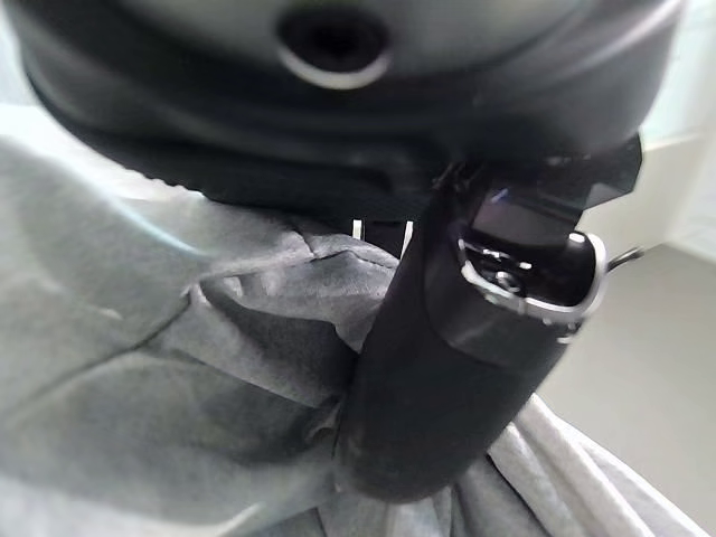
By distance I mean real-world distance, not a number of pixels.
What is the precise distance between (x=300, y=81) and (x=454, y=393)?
0.065 m

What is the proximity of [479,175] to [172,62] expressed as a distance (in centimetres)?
5.2

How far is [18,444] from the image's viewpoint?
94 millimetres

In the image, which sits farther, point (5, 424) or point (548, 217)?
point (5, 424)

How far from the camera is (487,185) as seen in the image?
6.4cm

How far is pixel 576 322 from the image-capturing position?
63 millimetres

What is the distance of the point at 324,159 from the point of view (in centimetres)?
6.2

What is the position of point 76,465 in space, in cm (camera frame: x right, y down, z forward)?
(-8.4, 5.2, 9.5)

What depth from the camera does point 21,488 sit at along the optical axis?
9.0 cm

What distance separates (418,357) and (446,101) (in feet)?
0.161

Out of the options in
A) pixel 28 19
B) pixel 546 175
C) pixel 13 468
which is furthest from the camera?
pixel 13 468

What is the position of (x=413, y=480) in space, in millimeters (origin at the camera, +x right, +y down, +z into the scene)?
(9, 47, 80)

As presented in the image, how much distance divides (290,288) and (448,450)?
0.052 metres

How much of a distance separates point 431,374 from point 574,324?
0.029 metres

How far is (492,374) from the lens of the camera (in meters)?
0.070

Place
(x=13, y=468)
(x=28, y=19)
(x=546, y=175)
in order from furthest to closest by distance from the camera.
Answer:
(x=13, y=468), (x=546, y=175), (x=28, y=19)

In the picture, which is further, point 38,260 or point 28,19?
point 38,260

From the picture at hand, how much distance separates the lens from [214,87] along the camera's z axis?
49 millimetres

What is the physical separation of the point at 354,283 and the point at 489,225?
0.032 metres

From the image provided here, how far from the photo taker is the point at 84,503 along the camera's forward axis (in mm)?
92

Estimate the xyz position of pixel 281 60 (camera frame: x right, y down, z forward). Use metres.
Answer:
(-0.013, -0.030, 0.046)

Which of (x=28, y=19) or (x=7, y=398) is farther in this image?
(x=7, y=398)

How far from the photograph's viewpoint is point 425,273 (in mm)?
70
